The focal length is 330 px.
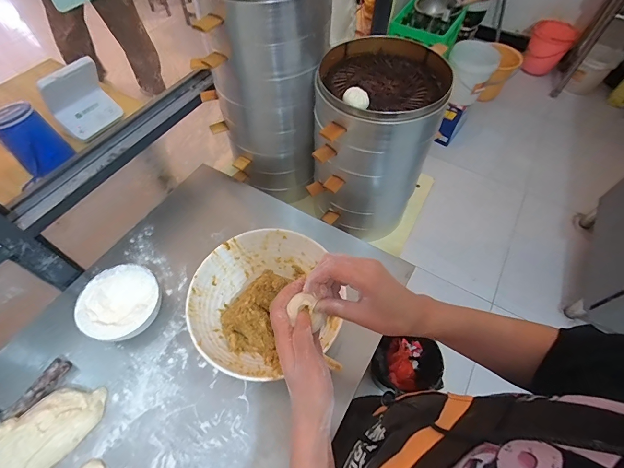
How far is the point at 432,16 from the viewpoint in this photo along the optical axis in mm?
1626

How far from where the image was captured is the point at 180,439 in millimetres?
526

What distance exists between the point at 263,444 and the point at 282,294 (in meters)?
0.341

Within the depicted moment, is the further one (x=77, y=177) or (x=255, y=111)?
(x=255, y=111)

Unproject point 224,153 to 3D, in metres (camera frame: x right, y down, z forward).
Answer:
(-0.262, -0.241, 0.981)

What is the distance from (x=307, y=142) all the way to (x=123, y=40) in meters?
1.881

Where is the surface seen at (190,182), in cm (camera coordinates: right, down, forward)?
(-33.4, -14.0, 89.6)

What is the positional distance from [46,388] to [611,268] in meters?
1.721

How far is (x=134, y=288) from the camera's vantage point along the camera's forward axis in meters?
0.600

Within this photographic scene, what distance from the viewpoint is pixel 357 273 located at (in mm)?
307

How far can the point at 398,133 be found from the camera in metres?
0.590

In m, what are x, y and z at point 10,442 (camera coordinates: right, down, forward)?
(-0.451, 0.313, 0.489)

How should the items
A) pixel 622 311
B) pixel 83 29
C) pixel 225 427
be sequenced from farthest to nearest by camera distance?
pixel 83 29, pixel 622 311, pixel 225 427

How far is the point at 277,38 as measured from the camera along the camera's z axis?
601mm

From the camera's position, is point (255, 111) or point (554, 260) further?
point (554, 260)

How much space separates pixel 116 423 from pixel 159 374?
0.301 feet

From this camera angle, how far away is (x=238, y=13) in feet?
1.820

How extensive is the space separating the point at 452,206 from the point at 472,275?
42.8 cm

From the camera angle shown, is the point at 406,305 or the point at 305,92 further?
the point at 305,92

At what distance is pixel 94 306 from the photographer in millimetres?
572

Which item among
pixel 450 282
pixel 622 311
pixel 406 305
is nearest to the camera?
pixel 406 305

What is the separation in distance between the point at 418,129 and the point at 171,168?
61.9cm

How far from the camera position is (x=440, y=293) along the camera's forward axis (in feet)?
5.267
